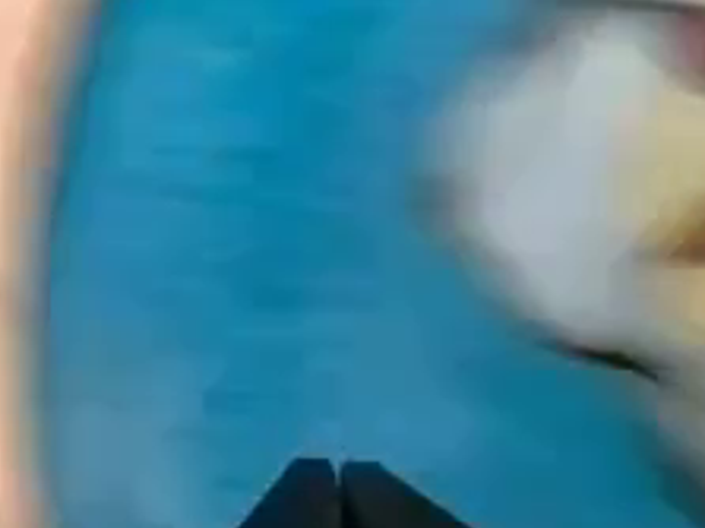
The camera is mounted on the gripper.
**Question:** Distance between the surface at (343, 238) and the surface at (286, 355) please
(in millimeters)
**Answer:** About 20 millimeters, straight-line.

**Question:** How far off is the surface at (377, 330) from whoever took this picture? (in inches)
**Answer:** Close to 5.5 inches.

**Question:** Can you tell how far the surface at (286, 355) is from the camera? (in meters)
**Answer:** Roughly 0.148 meters from the viewpoint.

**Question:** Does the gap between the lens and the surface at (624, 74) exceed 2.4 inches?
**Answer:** yes

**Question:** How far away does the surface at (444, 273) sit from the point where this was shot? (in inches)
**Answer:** 5.2 inches.

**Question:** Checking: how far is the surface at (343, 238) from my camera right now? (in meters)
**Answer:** I'd estimate 0.139 meters.

